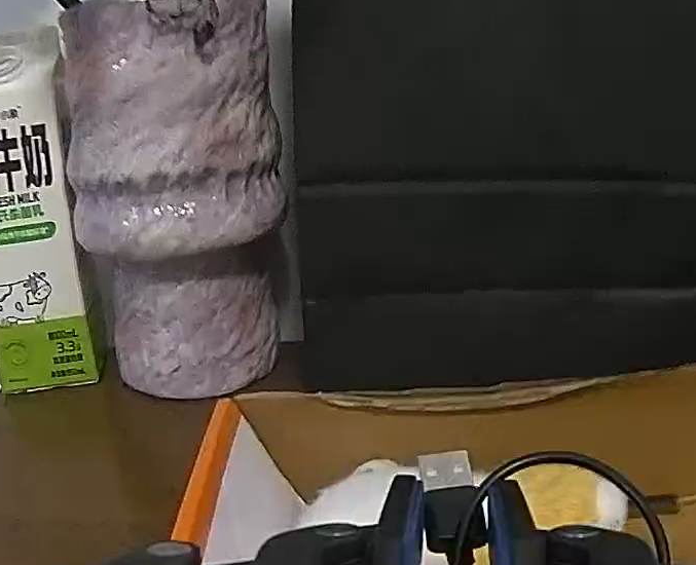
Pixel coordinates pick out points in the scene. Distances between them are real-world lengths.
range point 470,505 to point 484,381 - 320 millimeters
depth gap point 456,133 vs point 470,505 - 282 millimeters
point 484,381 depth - 440 millimeters
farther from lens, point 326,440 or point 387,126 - Point 387,126
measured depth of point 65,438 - 432 millimeters
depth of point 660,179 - 399 millimeters
